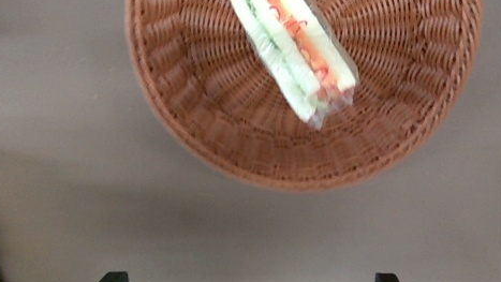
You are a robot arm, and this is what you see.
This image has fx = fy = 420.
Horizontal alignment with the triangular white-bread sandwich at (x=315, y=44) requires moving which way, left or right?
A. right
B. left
A
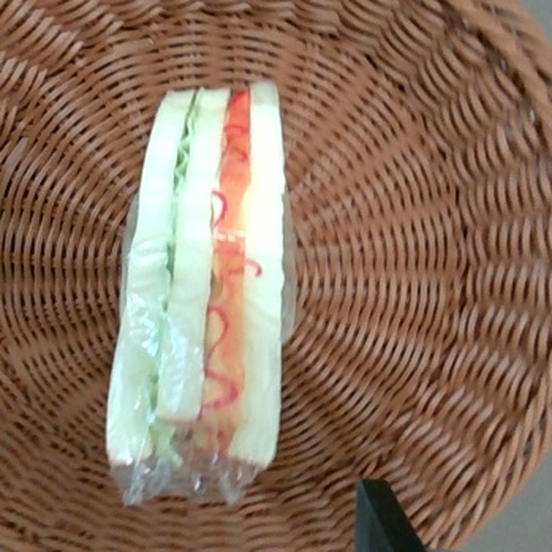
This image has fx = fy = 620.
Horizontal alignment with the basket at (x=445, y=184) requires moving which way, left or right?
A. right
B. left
A
